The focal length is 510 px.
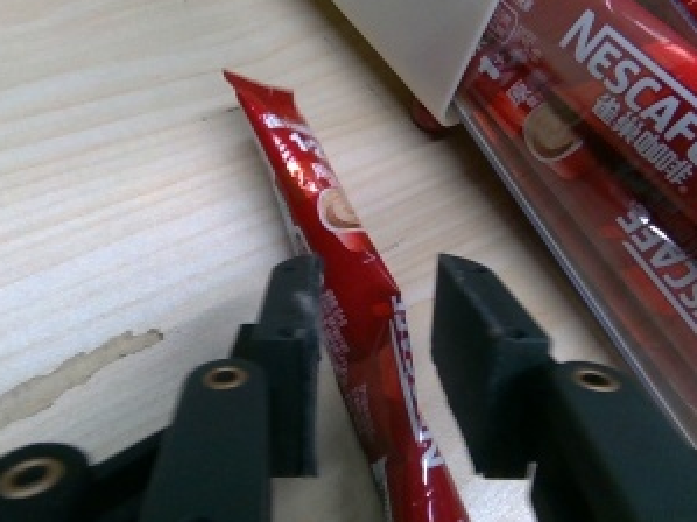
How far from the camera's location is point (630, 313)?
124 mm

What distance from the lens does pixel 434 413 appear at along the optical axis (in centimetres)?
12.5

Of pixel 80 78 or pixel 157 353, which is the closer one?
pixel 157 353

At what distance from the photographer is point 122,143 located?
0.144 metres

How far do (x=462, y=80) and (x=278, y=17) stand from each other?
83 mm

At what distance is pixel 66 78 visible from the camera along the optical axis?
0.151m

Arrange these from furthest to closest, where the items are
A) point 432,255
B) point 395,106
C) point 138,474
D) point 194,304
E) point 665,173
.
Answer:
point 395,106 > point 432,255 > point 194,304 > point 665,173 > point 138,474

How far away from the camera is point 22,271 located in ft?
0.398

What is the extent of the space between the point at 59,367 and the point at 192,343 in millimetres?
30

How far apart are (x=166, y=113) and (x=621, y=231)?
12.9cm

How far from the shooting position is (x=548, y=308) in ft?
0.479

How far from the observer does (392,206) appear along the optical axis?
152 mm

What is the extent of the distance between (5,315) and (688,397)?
0.534 ft

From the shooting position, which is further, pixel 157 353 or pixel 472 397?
pixel 157 353

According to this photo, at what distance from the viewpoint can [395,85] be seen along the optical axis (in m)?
0.176

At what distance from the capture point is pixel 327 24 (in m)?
0.185

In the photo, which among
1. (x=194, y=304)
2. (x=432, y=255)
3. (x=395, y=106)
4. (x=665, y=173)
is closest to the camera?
(x=665, y=173)

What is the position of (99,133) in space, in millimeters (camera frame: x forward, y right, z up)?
(144, -72, 37)

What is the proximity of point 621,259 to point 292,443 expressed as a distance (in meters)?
0.089

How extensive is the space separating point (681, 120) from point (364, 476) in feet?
0.321

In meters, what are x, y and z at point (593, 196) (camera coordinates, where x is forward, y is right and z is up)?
(0.119, 0.057, 0.015)

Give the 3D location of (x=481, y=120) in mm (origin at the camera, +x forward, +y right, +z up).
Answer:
(136, 35, 37)

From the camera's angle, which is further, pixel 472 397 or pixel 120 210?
pixel 120 210
